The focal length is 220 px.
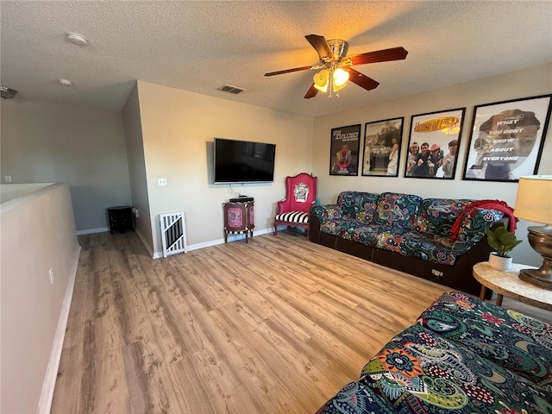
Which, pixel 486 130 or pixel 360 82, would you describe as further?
pixel 486 130

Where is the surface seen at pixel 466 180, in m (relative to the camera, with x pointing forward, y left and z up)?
(2.98, -2.61, 0.36)

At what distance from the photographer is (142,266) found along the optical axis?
9.95 ft

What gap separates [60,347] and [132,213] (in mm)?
3471

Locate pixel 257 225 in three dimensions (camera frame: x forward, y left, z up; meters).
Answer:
(4.47, 0.38, -0.38)

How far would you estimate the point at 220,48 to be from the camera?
6.91 feet

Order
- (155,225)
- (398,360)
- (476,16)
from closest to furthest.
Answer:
(398,360) < (476,16) < (155,225)

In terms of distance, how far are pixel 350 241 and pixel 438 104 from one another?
92.1 inches

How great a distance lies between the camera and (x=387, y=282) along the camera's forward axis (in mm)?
2619

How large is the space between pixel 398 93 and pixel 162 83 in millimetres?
3438

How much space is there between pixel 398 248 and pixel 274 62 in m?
2.72

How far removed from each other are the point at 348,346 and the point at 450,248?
180cm

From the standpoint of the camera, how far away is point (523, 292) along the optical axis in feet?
5.04

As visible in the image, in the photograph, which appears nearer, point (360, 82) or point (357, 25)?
point (357, 25)

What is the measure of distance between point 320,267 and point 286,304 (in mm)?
966

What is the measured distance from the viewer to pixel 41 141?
3.90 m

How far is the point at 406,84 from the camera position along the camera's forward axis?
2963mm

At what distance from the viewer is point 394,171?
12.1 ft

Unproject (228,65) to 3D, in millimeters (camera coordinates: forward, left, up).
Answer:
(2467, 542, 1597)

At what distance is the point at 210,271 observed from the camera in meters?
2.90

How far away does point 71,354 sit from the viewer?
1.60m

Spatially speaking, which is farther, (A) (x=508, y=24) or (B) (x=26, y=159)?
(B) (x=26, y=159)

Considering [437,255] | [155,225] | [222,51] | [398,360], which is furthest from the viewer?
[155,225]
